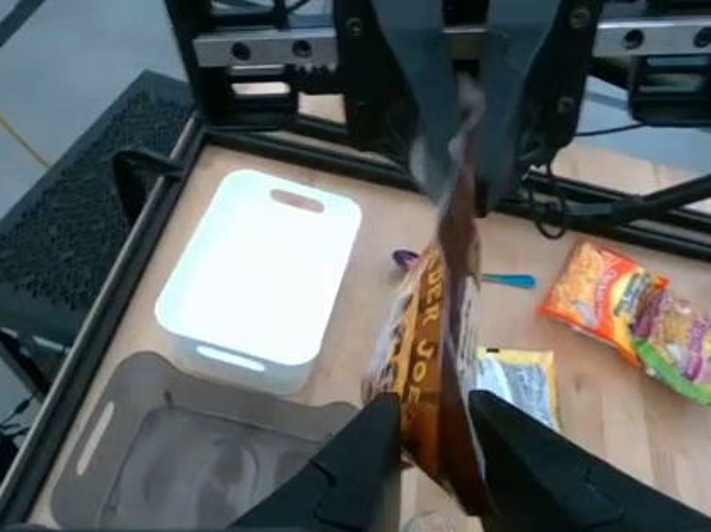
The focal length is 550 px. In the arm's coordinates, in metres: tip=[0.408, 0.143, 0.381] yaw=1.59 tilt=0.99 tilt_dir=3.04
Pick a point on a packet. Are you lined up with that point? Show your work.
Packet: pixel (437, 369)
Where the gripper would land, going straight down: (428, 408)
Gap right in the image ≈ -0.003 m
Gap up in the image ≈ 0.000 m
Image right, in the arm's axes = (cos(yaw), sin(yaw)) = (cos(1.59), sin(1.59)) = (-0.019, 1.000)
Image up, in the arm's axes = (-sin(yaw), cos(yaw)) = (-1.000, -0.019)
Move = gap right * image right + gap up * image up = -0.003 * (-0.019, 1.000) + 0.000 * (-1.000, -0.019) = (0.000, -0.003) m
New position = tip + move = (0.408, 0.143) + (0.000, -0.003) = (0.408, 0.140) m
Distance to move = sqrt(0.000^2 + (-0.003)^2) = 0.003 m
Lined up (within 0.02 m)? 0.003 < 0.02, so yes
